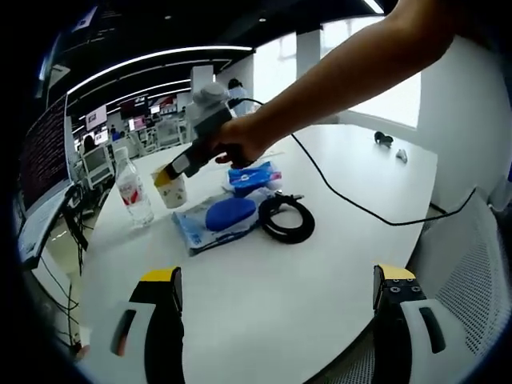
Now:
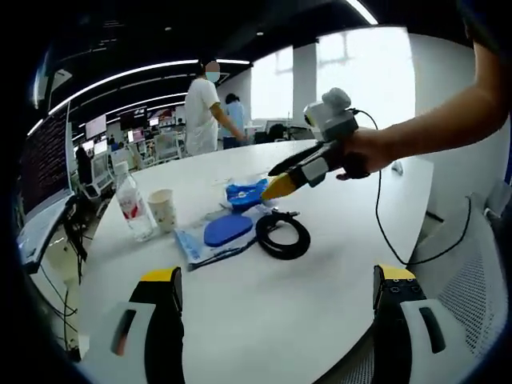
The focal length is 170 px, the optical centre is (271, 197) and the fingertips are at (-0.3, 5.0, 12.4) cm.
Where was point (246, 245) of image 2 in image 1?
[248, 228]
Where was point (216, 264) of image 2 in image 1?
[218, 248]
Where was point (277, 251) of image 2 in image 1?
[280, 235]
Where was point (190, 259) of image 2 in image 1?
[191, 244]
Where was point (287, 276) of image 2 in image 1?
[291, 261]
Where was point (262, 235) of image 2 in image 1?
[265, 218]
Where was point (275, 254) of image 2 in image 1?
[279, 237]
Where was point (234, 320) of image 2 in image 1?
[236, 307]
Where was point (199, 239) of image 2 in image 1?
[201, 223]
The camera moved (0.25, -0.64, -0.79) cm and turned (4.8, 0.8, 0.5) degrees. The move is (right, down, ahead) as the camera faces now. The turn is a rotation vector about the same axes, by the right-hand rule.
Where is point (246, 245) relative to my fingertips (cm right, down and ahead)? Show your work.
In image 1: (248, 228)
Lens distortion: small
Corrected for the turn = (248, 228) rotated by (-4.8, -0.8, -0.5) degrees = (245, 243)
Parallax in y = 243 - 245 = -2 px, too small to triangulate
Depth: about 29.8 cm
Right of the camera: about -4.7 cm
Down from the camera: about 8.8 cm
From the fingertips = (right, down, depth) - fingertips = (-4.7, 8.8, 29.8) - (-0.3, 5.0, 12.4) = (-4.4, 3.8, 17.4) cm
If I closed now, would that point be between the fingertips? no
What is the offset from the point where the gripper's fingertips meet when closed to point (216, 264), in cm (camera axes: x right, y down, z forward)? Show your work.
In image 1: (218, 248)
Lens distortion: small
Corrected for the turn = (218, 248) rotated by (-4.8, -0.8, -0.5) degrees = (214, 265)
Parallax in x = 214 - 216 = -2 px, too small to triangulate
Depth: about 26.2 cm
Right of the camera: about -9.5 cm
Down from the camera: about 11.5 cm
From the fingertips = (right, down, depth) - fingertips = (-9.5, 11.5, 26.2) - (-0.3, 5.0, 12.4) = (-9.2, 6.5, 13.8) cm
If I closed now, would that point be between the fingertips? no
